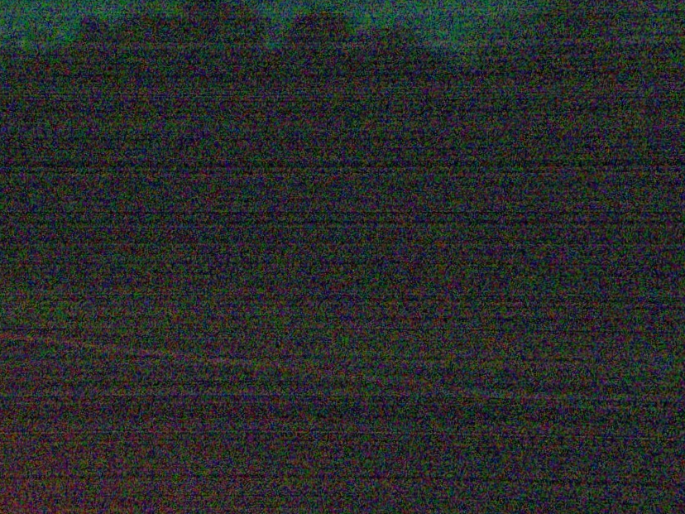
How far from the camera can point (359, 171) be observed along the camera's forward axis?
37.1 meters

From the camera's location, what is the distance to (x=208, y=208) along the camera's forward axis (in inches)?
1623

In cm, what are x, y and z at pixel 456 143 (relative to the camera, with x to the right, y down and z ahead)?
(446, -447, 3420)

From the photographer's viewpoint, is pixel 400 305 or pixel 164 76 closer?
pixel 400 305

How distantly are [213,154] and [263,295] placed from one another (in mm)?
30008

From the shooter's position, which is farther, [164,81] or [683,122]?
[164,81]

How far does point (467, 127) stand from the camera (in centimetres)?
3394

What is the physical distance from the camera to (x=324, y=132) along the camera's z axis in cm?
4318

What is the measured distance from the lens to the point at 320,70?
57424 millimetres

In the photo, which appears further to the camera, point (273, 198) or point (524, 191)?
point (273, 198)

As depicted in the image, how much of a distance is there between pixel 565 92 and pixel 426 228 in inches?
317

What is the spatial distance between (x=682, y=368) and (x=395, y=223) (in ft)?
94.0

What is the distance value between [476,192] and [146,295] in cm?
2285

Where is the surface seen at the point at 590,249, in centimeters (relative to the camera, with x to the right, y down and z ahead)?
(846, -27, 3033)

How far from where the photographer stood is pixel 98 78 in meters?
48.3

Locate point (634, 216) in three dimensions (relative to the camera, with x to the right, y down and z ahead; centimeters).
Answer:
(994, -139, 3030)

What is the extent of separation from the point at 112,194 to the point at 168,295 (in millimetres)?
37740

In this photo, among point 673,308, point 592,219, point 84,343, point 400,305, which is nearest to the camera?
point 673,308

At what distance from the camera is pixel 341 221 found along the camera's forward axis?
35.8 metres

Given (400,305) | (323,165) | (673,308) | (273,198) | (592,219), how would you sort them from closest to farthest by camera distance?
(673,308) → (400,305) → (592,219) → (323,165) → (273,198)

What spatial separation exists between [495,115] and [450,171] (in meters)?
2.87

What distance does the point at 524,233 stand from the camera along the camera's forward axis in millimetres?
31983

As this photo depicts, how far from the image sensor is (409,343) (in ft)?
32.0
